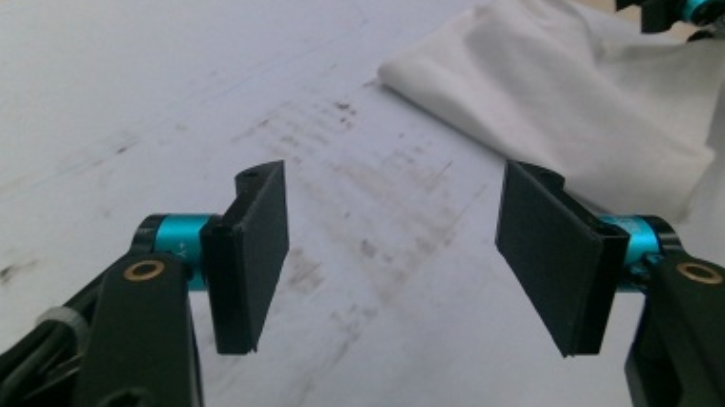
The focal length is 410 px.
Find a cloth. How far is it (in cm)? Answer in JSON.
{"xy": [573, 101], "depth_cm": 24.5}
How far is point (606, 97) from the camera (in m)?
0.236
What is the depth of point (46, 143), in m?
0.212
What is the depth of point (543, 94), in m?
0.256
